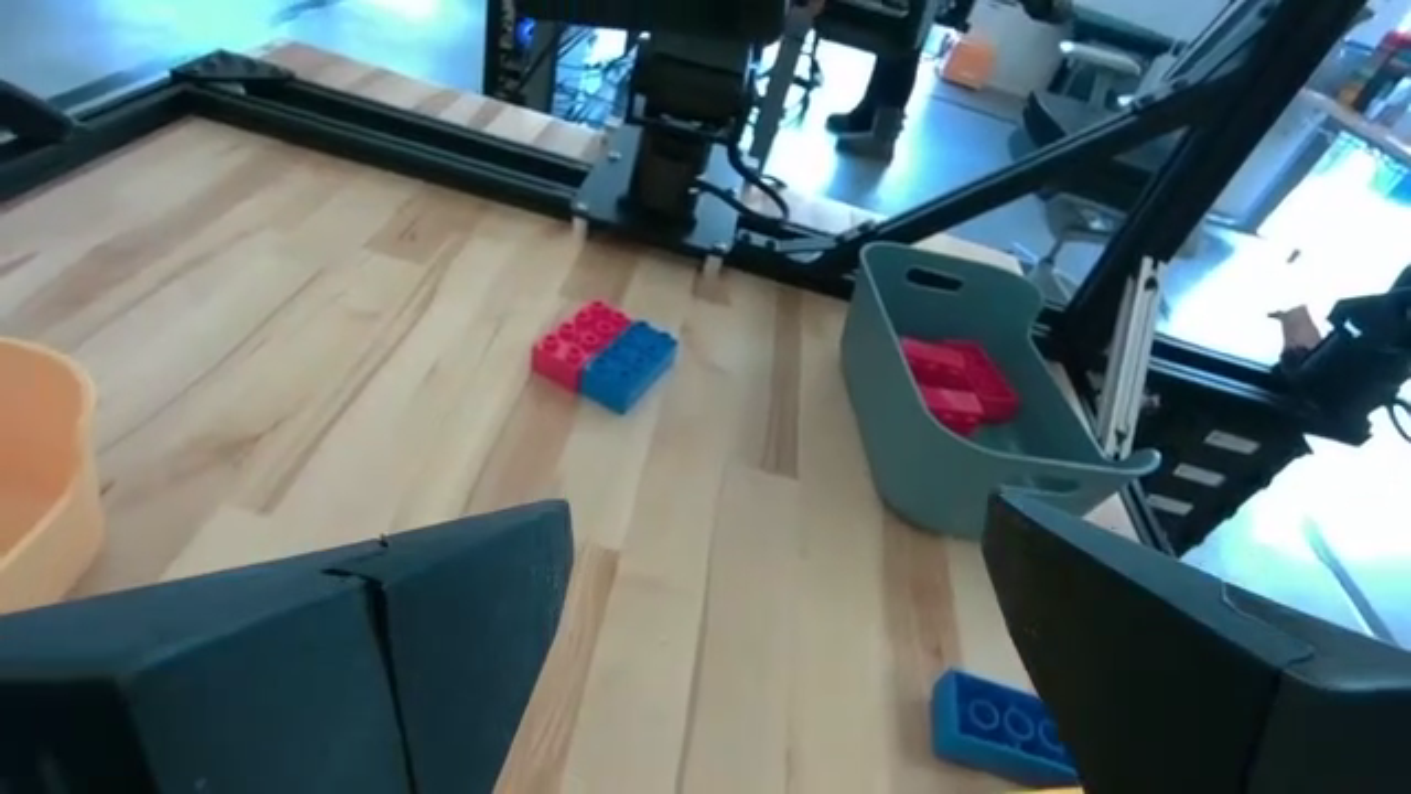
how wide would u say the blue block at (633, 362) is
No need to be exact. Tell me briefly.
Maybe 3 centimetres.
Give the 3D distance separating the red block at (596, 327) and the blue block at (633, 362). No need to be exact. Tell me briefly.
Looks like 4 centimetres.
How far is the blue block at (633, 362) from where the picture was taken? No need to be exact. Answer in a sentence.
I'd estimate 42 centimetres.
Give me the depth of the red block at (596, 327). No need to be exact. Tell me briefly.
Approximately 43 centimetres.
